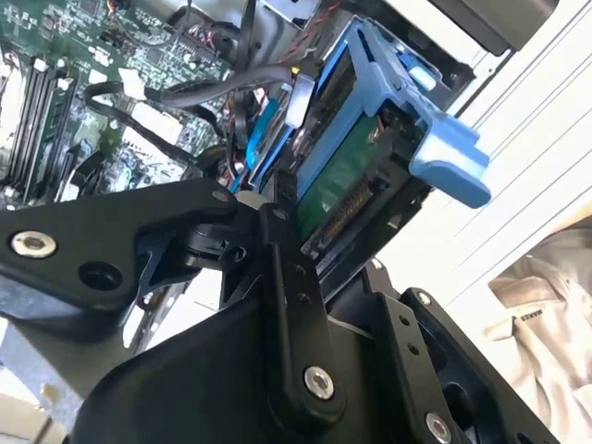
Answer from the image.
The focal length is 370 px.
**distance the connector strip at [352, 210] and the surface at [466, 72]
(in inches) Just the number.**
5.0

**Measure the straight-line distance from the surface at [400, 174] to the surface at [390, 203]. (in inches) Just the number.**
0.3

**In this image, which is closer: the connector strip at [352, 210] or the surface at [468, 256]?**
connector strip at [352, 210]

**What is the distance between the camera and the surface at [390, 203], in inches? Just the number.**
4.0

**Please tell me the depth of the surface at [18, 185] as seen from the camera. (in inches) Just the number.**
14.3

